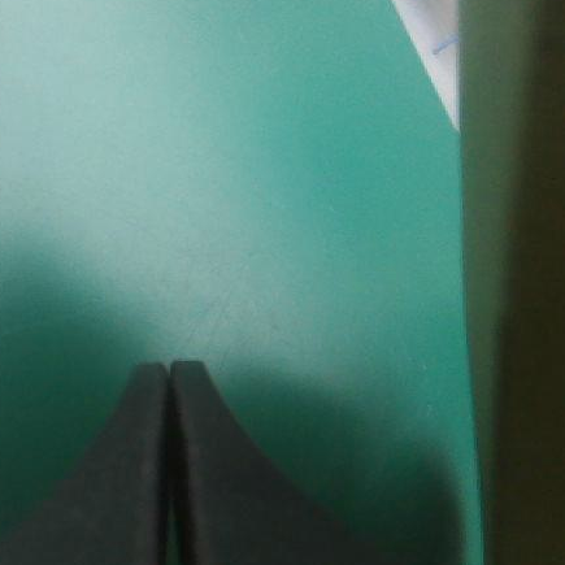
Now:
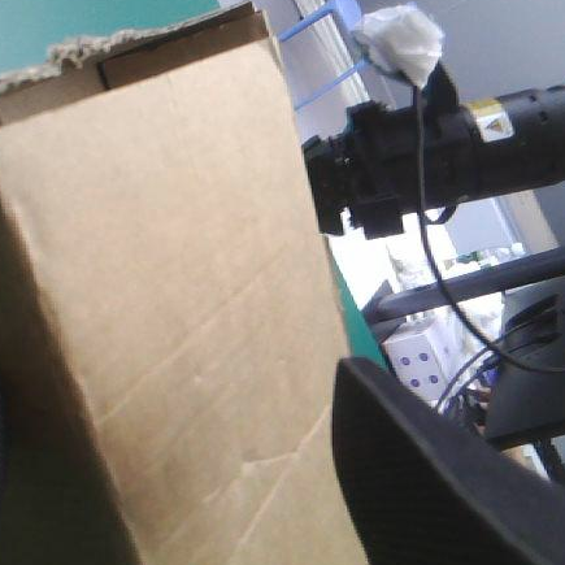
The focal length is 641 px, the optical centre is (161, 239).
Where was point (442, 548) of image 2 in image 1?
on the gripper
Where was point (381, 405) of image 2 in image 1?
on the gripper
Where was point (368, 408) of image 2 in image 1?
on the gripper
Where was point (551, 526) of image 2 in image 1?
on the gripper
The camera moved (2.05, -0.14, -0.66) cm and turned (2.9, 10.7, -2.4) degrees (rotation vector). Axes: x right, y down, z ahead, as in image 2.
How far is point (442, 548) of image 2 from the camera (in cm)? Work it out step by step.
Match in image 1: it moves with the camera, so can't triangulate
Depth ≈ 7.9 cm
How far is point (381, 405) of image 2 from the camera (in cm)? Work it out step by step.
Match in image 1: it moves with the camera, so can't triangulate
Depth ≈ 9.7 cm
